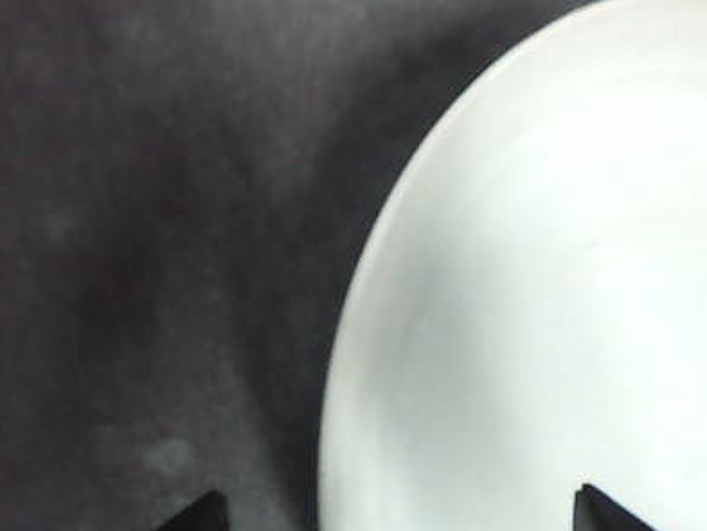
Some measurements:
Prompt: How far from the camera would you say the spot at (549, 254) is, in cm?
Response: Looks like 19.4 cm.

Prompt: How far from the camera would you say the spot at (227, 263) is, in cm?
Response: Looks like 18.2 cm.

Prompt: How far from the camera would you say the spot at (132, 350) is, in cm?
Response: Looks like 17.4 cm.

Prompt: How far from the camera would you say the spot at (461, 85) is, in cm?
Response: Looks like 20.3 cm.

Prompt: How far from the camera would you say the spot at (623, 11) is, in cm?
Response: Looks like 18.5 cm.

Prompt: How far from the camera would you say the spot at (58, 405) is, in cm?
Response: Looks like 16.8 cm.

